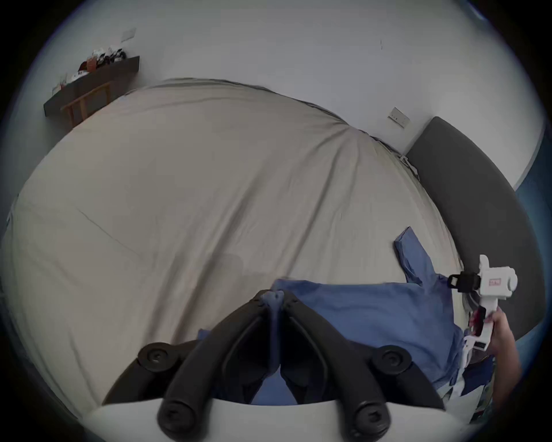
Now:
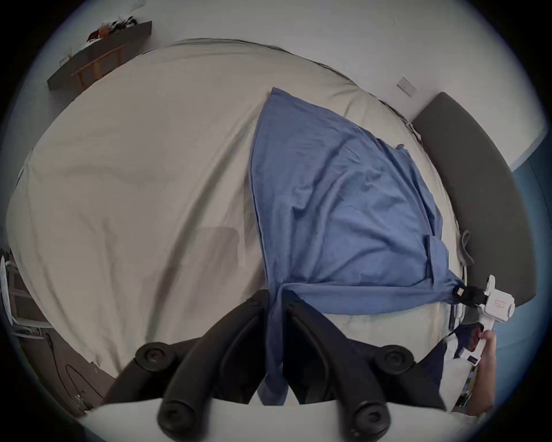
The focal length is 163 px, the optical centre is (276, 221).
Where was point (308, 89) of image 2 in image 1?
[286, 144]
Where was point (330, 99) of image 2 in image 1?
[312, 153]
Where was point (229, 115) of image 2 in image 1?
[173, 213]
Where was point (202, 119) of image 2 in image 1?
[144, 222]
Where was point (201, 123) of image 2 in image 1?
[142, 228]
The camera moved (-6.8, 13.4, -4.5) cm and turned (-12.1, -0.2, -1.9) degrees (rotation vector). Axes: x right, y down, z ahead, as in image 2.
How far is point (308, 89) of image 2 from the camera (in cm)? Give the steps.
Same point in image 1: (286, 144)
Lens distortion: too large to triangulate
Depth ≈ 41.9 cm
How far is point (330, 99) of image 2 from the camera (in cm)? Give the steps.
Same point in image 1: (312, 153)
Lens distortion: too large to triangulate
Depth ≈ 43.6 cm
